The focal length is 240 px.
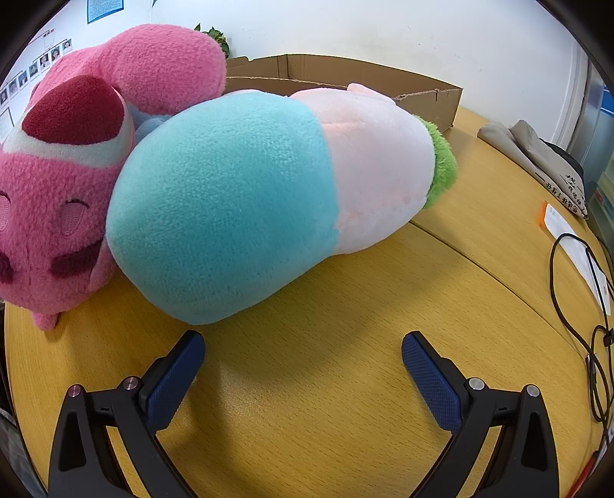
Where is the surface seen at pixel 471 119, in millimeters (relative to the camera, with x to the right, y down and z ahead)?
(470, -410, 445)

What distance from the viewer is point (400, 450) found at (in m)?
0.081

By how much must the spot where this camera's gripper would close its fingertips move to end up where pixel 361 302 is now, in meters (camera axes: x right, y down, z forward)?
(0.031, -0.015, 0.002)

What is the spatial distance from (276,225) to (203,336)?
0.084m

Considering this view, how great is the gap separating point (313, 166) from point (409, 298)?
10.0 cm

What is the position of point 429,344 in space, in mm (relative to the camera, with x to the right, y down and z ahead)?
(55, 36, 90)

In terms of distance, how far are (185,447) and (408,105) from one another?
26.6 cm

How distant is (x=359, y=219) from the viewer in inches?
3.59

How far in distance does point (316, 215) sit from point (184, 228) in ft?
0.141

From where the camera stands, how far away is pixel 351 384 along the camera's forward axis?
0.104m

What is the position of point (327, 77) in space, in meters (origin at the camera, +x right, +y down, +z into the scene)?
(0.052, -0.430, 0.415)

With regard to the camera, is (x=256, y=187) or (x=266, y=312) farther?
(x=266, y=312)

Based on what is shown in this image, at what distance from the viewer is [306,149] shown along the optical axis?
70 mm

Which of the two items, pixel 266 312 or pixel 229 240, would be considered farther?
pixel 266 312

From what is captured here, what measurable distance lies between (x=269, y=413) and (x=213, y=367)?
37 mm

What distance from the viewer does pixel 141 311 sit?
0.126 m

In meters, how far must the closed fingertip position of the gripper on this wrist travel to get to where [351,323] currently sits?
0.025

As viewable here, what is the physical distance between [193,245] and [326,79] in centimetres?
55.8

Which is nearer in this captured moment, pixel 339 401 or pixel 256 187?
pixel 256 187

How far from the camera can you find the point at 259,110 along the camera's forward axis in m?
0.064

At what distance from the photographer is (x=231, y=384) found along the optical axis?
0.103 m

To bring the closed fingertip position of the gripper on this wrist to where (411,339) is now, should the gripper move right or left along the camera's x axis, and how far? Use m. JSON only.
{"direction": "right", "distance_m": 0.049}

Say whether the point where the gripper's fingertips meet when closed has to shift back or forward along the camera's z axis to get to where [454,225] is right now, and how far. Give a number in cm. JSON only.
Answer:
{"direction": "forward", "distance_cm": 4.2}

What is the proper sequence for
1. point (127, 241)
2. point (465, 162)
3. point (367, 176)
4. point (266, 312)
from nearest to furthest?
point (127, 241), point (367, 176), point (266, 312), point (465, 162)

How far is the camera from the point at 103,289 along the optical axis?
0.444ft

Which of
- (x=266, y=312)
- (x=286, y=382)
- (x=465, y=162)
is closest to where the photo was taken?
(x=286, y=382)

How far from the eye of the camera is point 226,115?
0.201 feet
